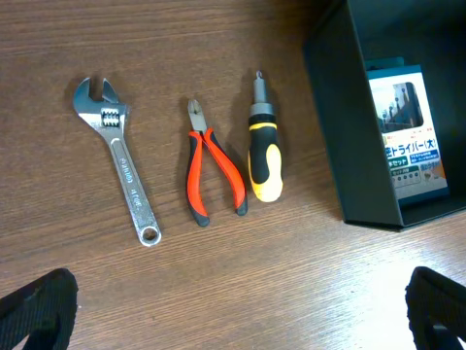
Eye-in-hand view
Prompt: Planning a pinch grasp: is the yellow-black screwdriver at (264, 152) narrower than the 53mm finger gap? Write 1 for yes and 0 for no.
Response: 1

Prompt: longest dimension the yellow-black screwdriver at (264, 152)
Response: ~118mm

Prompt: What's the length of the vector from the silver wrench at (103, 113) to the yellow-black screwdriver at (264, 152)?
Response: ~137mm

